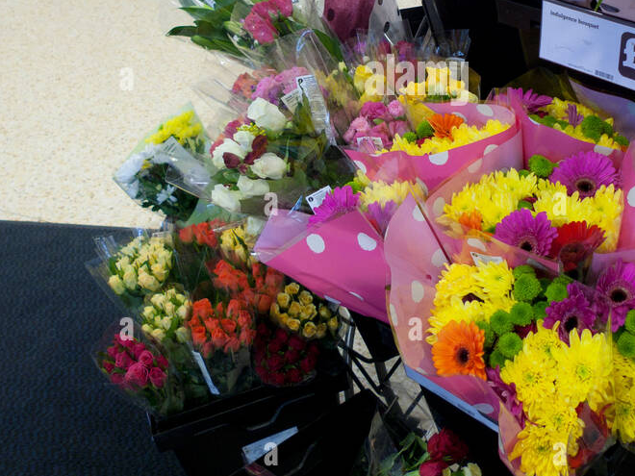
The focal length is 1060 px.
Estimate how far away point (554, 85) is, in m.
1.486
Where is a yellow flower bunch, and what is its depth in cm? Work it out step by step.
Location: (543, 200)
Edges: (448, 200), (623, 211)
Apparent size = sqrt((623 - 448)**2 + (211 - 200)**2) = 175 px
Real size ~ 19.8 cm
Depth = focal length * real size / apparent size = 1060 * 19.8 / 175 = 119.9 cm
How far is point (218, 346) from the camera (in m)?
1.546
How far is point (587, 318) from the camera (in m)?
1.064
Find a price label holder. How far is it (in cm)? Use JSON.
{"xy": [622, 53], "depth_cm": 125.8}
